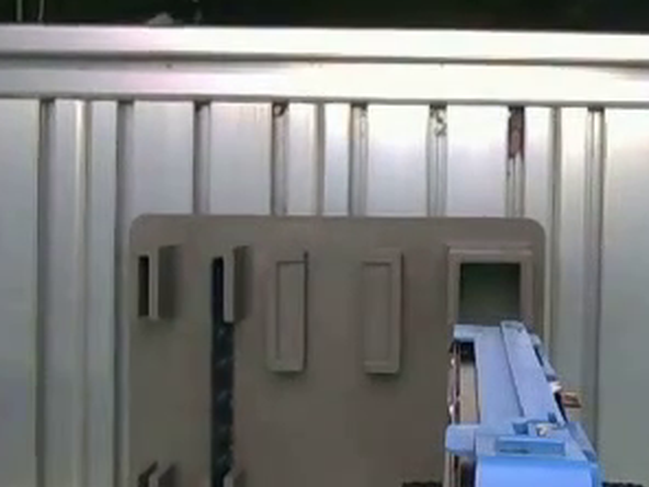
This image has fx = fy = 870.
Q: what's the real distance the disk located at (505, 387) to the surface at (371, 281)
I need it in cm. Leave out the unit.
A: 23.8
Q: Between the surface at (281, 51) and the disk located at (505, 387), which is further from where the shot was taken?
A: surface at (281, 51)
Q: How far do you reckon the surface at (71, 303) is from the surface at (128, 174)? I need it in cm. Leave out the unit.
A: 7.2
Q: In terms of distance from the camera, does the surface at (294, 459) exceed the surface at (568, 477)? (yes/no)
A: Yes.
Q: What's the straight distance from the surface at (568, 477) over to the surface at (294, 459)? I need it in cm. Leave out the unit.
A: 32.6
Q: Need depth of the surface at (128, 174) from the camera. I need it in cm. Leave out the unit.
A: 46.6
